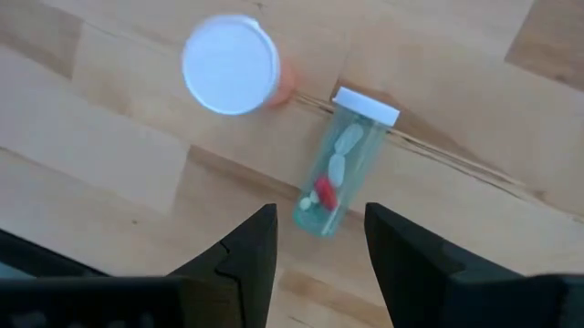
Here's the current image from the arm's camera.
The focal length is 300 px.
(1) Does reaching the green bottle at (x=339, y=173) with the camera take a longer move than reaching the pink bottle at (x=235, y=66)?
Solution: yes
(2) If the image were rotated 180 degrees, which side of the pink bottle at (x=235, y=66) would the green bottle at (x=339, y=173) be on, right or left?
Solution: left
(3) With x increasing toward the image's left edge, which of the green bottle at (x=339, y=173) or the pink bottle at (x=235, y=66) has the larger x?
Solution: the pink bottle
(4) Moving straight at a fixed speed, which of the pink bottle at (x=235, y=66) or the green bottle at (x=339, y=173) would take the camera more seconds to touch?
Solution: the green bottle
